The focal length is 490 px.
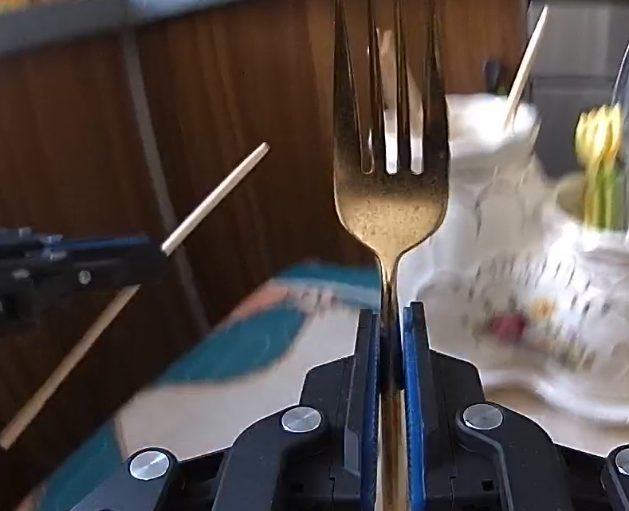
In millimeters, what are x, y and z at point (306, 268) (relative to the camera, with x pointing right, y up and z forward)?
(-7, -11, 430)

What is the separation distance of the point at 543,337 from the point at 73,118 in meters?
0.528

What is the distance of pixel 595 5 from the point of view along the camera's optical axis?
34.4 cm

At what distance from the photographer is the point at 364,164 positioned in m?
0.128

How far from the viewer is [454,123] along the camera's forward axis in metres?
0.254

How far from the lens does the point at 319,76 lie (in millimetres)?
489

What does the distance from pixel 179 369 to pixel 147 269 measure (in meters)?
0.153

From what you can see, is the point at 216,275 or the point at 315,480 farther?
the point at 216,275

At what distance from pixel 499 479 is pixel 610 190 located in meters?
0.203

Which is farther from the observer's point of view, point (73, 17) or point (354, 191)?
point (73, 17)

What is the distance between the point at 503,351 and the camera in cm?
24.1

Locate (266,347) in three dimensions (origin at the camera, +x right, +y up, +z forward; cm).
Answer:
(-3.4, -6.4, 34.0)

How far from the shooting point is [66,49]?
47.9cm

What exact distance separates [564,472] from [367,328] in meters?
0.059

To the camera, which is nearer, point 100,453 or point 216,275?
point 100,453

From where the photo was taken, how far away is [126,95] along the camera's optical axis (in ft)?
1.895

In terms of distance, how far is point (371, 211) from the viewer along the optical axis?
0.127m

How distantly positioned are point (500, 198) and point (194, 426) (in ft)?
0.721

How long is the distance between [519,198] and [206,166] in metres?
0.470

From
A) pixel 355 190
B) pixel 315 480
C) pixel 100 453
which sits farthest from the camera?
pixel 100 453

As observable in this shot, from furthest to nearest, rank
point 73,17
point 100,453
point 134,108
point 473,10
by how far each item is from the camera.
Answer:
point 134,108
point 73,17
point 473,10
point 100,453

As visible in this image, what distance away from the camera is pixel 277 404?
29.5 cm

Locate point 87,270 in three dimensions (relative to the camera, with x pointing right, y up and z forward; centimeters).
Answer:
(-9.0, -0.8, 17.9)
